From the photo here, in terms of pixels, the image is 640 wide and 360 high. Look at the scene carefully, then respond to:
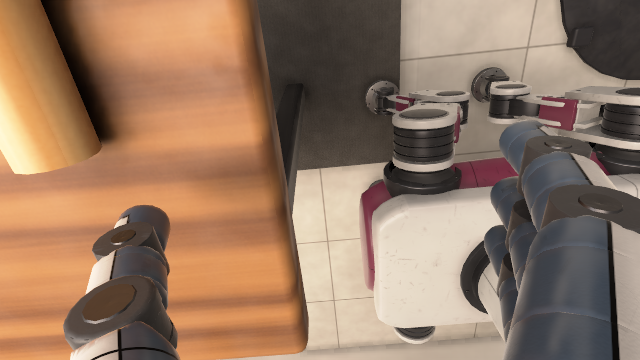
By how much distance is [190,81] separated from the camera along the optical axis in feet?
0.52

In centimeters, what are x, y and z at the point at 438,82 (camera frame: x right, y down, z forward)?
(33.8, -27.8, 92.5)

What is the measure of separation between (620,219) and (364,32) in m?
0.88

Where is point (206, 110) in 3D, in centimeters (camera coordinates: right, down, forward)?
(-5.8, -3.5, 16.5)

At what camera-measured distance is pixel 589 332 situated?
0.04 metres

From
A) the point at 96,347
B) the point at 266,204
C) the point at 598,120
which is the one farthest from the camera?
the point at 598,120

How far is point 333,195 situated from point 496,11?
0.69 metres

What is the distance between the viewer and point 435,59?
0.90 m

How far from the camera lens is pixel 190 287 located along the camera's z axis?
0.725ft

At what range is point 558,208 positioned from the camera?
67 mm

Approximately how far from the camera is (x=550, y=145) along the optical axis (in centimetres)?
9.4

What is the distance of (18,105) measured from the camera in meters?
0.13

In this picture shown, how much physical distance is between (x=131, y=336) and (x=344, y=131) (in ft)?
3.03

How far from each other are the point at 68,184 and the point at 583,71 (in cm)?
119.1

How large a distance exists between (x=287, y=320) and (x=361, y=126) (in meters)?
0.79

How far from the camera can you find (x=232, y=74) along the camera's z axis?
15.7cm

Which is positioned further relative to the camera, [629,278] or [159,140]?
[159,140]

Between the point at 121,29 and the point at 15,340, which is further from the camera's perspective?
the point at 15,340

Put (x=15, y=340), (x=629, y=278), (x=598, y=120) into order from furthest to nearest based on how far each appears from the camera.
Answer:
(x=598, y=120) > (x=15, y=340) > (x=629, y=278)

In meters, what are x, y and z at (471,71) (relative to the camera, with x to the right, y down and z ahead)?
(0.426, -0.305, 0.912)

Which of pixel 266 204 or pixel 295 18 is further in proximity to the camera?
pixel 295 18

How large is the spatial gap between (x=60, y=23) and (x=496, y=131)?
1.08 m

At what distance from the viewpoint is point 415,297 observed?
0.54m
